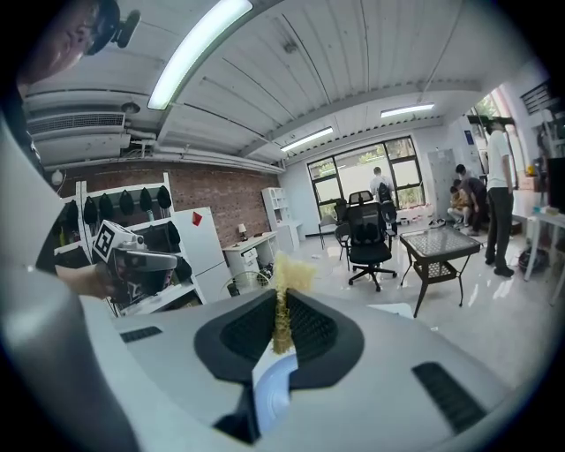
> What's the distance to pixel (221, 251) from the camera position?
I'd say 1.9m.
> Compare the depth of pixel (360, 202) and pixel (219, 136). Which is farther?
Pixel (219, 136) sits farther back.
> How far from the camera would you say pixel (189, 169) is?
Looks like 2.1m.
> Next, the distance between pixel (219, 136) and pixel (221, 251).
Estimated: 2.1m.
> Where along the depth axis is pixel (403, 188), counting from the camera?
3.1m.
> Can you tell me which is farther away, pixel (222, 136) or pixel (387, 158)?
It's pixel (387, 158).
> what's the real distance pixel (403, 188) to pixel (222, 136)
Around 4.9m.
